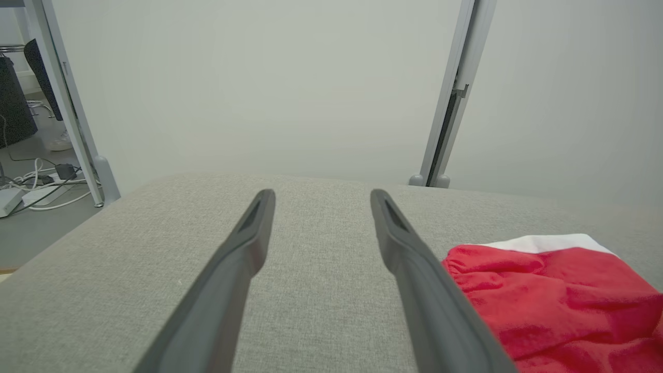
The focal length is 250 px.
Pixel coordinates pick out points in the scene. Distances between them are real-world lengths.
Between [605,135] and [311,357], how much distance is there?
1019 millimetres

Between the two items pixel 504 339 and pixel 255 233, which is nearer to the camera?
pixel 255 233

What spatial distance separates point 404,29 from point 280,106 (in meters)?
0.375

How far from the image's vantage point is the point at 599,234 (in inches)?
13.46

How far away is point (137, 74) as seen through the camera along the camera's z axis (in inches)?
27.13

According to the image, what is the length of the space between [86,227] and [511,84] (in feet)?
3.045

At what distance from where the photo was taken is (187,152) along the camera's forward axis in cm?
80.1

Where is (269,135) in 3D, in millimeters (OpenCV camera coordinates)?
(-186, -182, 758)

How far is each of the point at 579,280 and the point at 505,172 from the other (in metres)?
0.690

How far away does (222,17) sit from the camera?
0.611 m

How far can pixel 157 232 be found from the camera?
0.971 ft

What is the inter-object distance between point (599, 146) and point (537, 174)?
0.183 m

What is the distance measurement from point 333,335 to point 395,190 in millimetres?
290

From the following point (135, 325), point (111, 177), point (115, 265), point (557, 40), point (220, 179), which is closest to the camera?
point (135, 325)

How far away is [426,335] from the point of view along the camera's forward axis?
0.195ft

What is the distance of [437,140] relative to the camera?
2.455 ft

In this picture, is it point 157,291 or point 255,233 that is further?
point 157,291

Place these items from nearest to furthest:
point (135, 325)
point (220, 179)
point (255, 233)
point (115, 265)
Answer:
point (255, 233) < point (135, 325) < point (115, 265) < point (220, 179)

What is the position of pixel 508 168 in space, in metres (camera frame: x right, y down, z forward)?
(0.557, -0.086, 0.773)

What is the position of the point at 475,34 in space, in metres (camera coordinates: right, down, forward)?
(0.359, -0.401, 0.606)

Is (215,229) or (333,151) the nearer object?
(215,229)

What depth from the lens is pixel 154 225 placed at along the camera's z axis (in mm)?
307

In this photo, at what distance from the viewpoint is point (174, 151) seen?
802 millimetres
